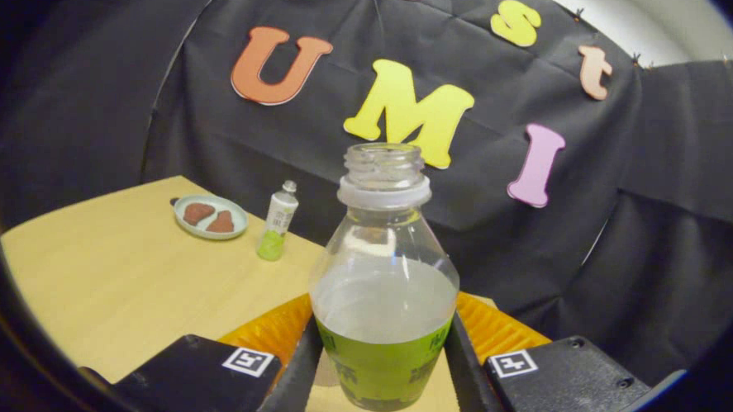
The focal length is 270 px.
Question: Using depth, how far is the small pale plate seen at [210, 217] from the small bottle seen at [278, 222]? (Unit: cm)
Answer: 23.8

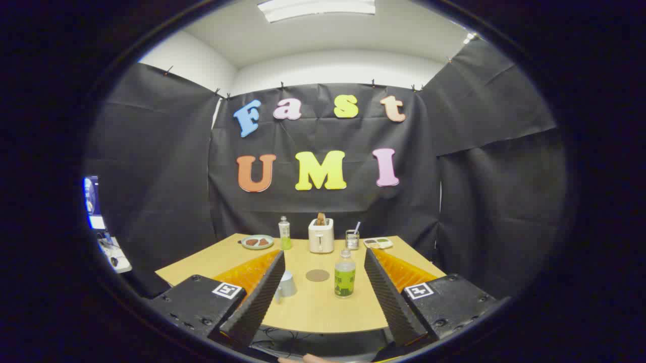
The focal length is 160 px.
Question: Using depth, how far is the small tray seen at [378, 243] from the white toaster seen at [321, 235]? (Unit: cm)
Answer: 33.3

